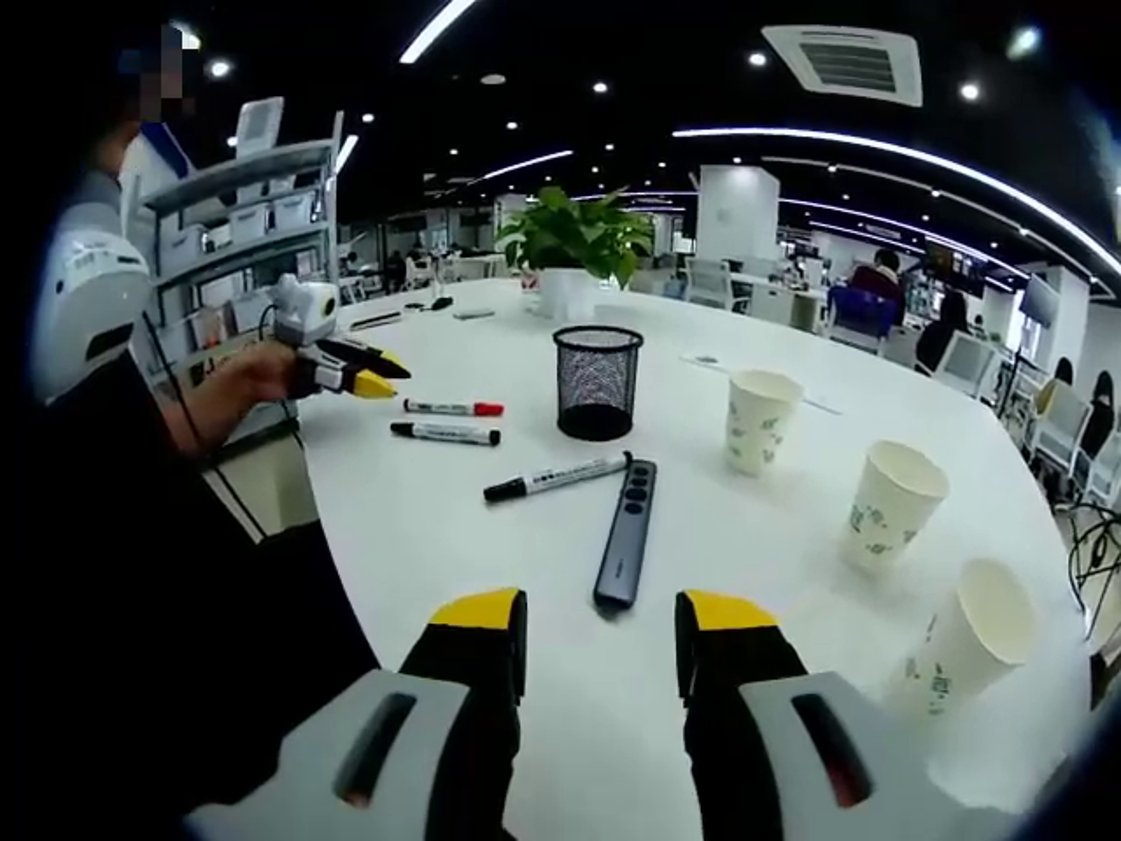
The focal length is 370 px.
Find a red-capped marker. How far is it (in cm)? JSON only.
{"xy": [484, 410], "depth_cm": 41.2}
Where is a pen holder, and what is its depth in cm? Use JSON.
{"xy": [598, 358], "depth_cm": 33.3}
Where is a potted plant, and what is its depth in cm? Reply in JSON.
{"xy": [578, 244], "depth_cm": 74.0}
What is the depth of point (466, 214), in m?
5.41
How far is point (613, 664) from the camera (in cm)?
16.7
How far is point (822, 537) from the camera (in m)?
0.25
